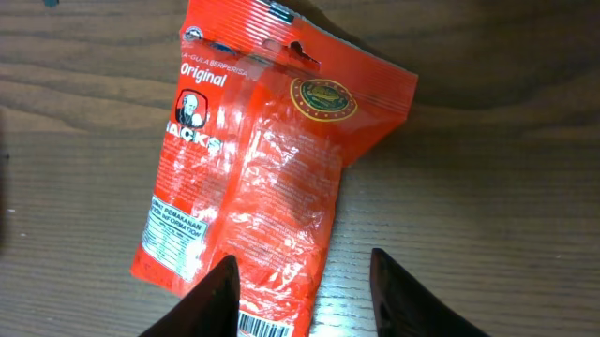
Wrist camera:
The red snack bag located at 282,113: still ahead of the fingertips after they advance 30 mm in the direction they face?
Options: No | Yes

Yes

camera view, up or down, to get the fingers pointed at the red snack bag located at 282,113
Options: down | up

up

